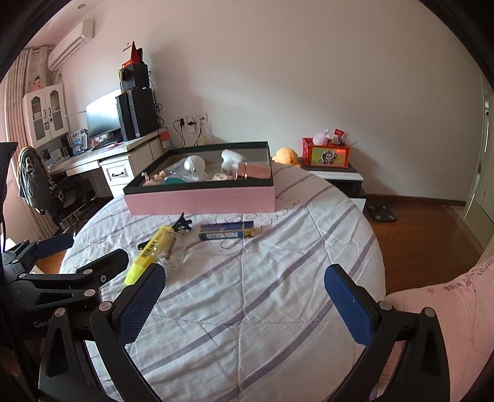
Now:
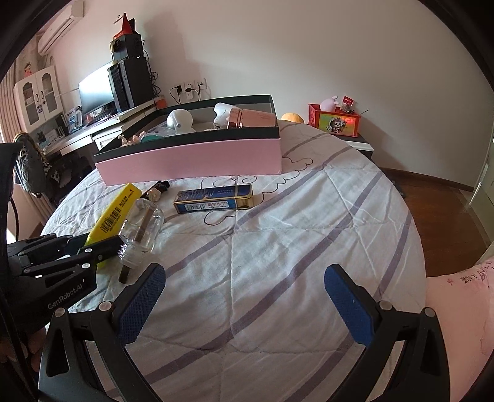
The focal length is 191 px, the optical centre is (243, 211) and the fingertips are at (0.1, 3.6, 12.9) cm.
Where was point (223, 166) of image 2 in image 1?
[231, 206]
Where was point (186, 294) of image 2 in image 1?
[213, 292]
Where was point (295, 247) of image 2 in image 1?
[283, 262]
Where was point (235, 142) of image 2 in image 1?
[241, 189]
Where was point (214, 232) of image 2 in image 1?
[229, 253]
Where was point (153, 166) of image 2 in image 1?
[175, 203]
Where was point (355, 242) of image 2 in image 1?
[325, 258]
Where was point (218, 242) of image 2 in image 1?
[232, 259]
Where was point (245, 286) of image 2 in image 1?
[252, 285]
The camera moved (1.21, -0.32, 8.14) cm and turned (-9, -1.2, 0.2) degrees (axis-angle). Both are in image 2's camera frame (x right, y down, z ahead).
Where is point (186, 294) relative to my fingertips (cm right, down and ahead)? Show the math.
Match in image 1: (213, 292)
Lens distortion: noticeable, but triangulation still works here
Without the rotation = (213, 292) rotated by (9, 1.2, -0.2) degrees = (219, 258)
Disparity in y = 258 - 294 = -36 px
Pixels from centre = 258 - 211 = 47 px
Depth = (focal length × move down - pixels from centre × move ahead) / disparity = (191 × (-0.32) - 47 × 8.14) / (-36) = (-61.12 - 382.58) / (-36) = -443.7 / (-36) = 12.3 cm
Right of the camera ≈ -4.1 cm
Down from the camera ≈ 5.9 cm
Offset = (right, down, depth) - fingertips = (-4.1, 5.9, 12.3) - (0.1, 3.6, 12.9) = (-4.2, 2.3, -0.6) cm
Would closing now pinch that exact spot? no
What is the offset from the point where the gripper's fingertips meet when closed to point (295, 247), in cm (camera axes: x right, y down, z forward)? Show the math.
Match in image 1: (283, 262)
Lens distortion: small
Without the rotation = (283, 262) rotated by (9, 1.2, -0.2) degrees = (286, 231)
Disparity in y = 231 - 247 = -16 px
Pixels from centre = 231 - 211 = 20 px
Depth = (focal length × move down - pixels from centre × move ahead) / disparity = (191 × (-0.32) - 20 × 8.14) / (-16) = (-61.12 - 162.8) / (-16) = -223.92 / (-16) = 14.0 cm
Right of the camera = (x - centre x) × depth / focal length = (295 - 243) × 14.0 / 191 = 3.8 cm
Down from the camera = (y - centre y) × depth / focal length = (247 - 211) × 14.0 / 191 = 2.6 cm
Offset = (right, down, depth) - fingertips = (3.8, 2.6, 14.0) - (0.1, 3.6, 12.9) = (3.7, -1.0, 1.1) cm
Would closing now pinch that exact spot? maybe
